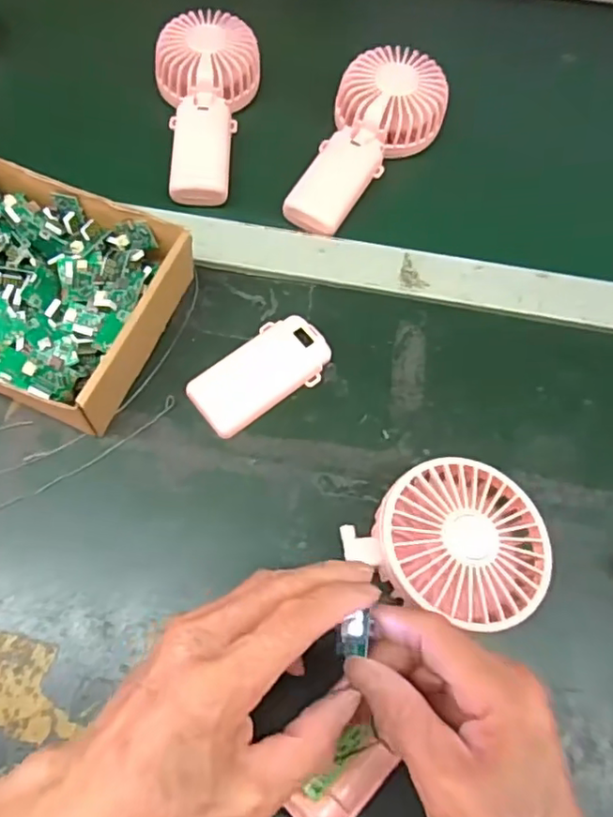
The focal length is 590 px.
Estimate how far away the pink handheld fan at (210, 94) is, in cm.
47.5
